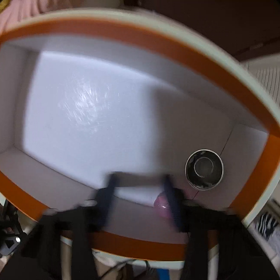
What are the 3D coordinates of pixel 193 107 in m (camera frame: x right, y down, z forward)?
(0.047, -0.029, 0.108)

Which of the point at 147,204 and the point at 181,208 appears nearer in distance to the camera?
the point at 181,208

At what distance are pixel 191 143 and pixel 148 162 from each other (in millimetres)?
44

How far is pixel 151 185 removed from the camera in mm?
131

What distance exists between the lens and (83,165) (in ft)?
0.415

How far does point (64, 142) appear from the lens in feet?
0.394

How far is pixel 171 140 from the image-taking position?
0.386ft

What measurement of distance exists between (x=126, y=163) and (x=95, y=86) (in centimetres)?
7.6

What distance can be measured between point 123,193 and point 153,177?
0.038 m

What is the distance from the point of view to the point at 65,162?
12.6 cm

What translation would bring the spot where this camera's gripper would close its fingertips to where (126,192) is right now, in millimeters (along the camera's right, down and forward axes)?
(-14, 15, 6)

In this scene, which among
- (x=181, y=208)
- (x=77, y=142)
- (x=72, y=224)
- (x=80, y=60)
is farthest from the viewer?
(x=77, y=142)

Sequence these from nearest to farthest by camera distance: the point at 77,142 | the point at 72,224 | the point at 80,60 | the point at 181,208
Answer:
the point at 72,224, the point at 181,208, the point at 80,60, the point at 77,142

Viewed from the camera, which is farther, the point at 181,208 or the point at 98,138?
the point at 98,138

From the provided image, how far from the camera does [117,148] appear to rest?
0.397 feet

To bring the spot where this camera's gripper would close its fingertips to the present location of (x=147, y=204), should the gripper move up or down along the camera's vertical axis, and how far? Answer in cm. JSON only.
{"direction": "down", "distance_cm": 3.2}

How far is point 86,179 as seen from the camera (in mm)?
131

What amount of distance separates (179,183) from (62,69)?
0.165 m

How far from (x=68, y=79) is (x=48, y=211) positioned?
11.3 centimetres

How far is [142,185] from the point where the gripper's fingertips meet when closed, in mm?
8

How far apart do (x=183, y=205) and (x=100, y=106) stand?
10.2 cm

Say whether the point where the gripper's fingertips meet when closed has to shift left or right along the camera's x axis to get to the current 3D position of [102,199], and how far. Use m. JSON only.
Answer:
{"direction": "left", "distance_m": 0.025}

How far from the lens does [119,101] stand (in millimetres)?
109

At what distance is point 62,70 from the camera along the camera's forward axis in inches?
3.89

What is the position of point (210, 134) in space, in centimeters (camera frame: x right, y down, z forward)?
(6.8, -0.5, 11.4)

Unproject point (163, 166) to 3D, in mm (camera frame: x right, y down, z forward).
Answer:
(23, 26, 125)

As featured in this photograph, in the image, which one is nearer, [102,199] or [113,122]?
[102,199]
